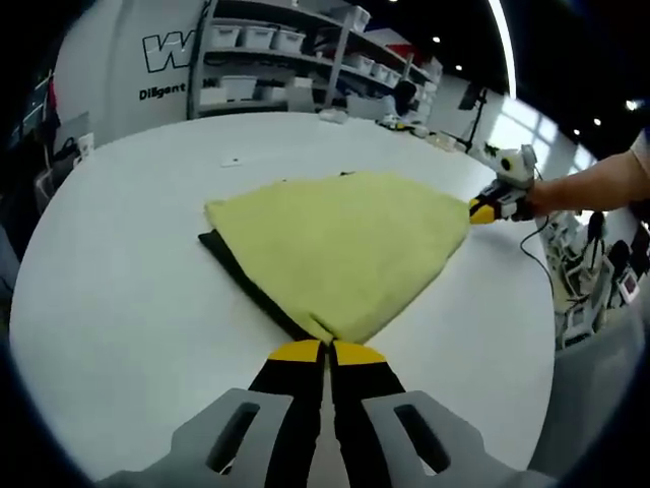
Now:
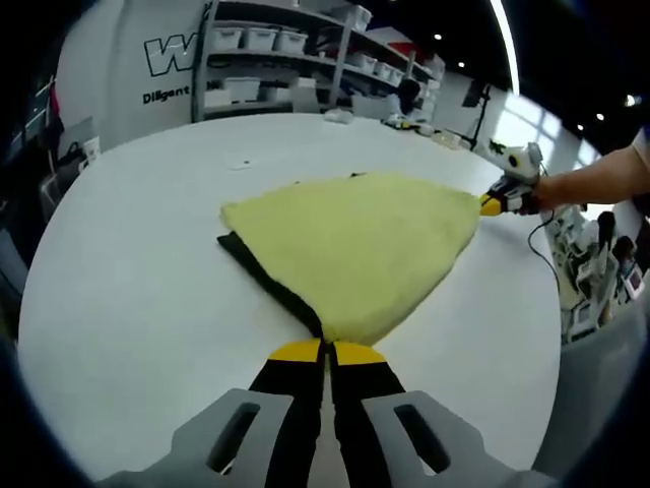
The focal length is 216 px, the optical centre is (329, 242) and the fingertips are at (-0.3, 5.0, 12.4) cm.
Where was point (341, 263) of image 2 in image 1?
[323, 264]
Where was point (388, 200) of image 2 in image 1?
[377, 200]
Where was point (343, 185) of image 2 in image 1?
[332, 184]
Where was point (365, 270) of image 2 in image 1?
[348, 271]
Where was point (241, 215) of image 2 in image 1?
[226, 212]
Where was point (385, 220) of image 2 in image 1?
[373, 220]
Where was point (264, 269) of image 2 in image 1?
[242, 269]
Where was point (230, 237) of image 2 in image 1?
[211, 235]
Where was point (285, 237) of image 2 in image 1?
[267, 236]
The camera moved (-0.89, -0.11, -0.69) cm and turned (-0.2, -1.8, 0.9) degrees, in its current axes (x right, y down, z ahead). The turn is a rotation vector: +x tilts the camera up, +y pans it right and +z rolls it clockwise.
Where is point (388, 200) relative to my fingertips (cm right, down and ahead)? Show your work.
Same point in image 1: (377, 200)
Lens distortion: small
Without the rotation = (377, 200) rotated by (0.2, 1.8, -0.9) degrees = (384, 198)
Shift in x = 384 - 388 = -4 px, too small to triangulate
Depth by eye: about 29.7 cm
Right of the camera: about 8.5 cm
Down from the camera: about -6.0 cm
Offset = (right, down, depth) - fingertips = (8.5, -6.0, 29.7) - (-0.3, 5.0, 12.4) = (8.8, -11.0, 17.3) cm
If I closed now, would that point be between the fingertips? no
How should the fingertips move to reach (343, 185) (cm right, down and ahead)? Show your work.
Same point in image 1: (332, 184)
Lens distortion: small
Without the rotation = (332, 184) rotated by (0.2, 1.8, -0.9) degrees = (338, 183)
Shift in x = 338 - 343 = -5 px, too small to triangulate
Depth by eye: about 30.9 cm
Right of the camera: about 2.2 cm
Down from the camera: about -8.4 cm
Offset = (right, down, depth) - fingertips = (2.2, -8.4, 30.9) - (-0.3, 5.0, 12.4) = (2.5, -13.4, 18.5) cm
If I closed now, would that point be between the fingertips? no
